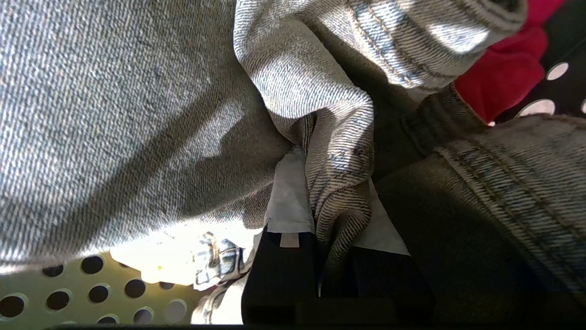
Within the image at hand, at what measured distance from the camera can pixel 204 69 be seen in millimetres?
104

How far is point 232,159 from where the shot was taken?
11.8cm

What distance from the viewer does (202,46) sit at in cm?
10.2

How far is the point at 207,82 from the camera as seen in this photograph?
0.105 m
